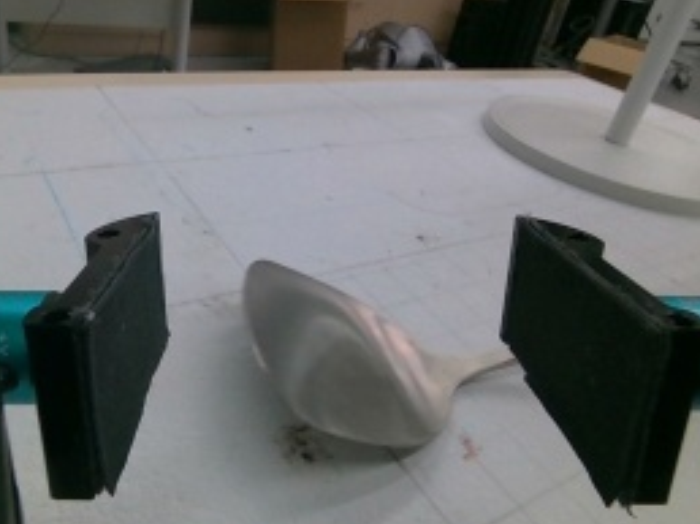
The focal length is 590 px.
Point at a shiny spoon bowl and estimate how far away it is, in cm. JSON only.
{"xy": [364, 384], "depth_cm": 18.6}
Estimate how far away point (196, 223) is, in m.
0.291
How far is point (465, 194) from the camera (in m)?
0.375
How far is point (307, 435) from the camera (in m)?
0.189
